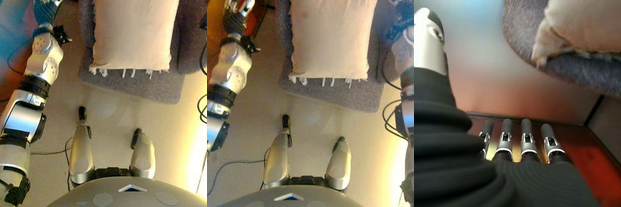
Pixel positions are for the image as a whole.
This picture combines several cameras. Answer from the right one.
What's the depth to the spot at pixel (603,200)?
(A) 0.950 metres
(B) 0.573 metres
(B)
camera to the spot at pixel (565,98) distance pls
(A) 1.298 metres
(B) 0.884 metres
(B)
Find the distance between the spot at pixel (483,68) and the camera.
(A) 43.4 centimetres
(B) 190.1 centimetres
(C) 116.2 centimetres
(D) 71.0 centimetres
(D)
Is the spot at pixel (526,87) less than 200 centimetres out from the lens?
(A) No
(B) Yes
(B)
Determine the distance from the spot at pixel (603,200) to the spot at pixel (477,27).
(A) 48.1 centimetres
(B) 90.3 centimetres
(B)
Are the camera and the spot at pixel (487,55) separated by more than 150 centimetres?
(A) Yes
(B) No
(B)
